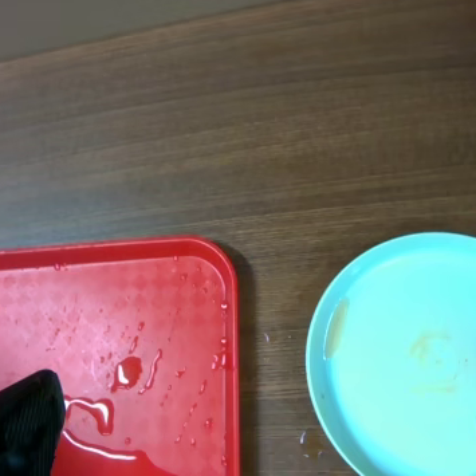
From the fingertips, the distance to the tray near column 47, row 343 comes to 0.343 m.
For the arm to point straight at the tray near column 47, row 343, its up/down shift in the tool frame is 0.170 m down.
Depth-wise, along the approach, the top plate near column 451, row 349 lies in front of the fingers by 0.182 m.
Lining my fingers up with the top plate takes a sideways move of 0.131 m to the right.
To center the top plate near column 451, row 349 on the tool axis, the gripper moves 0.131 m to the right and 0.138 m down.
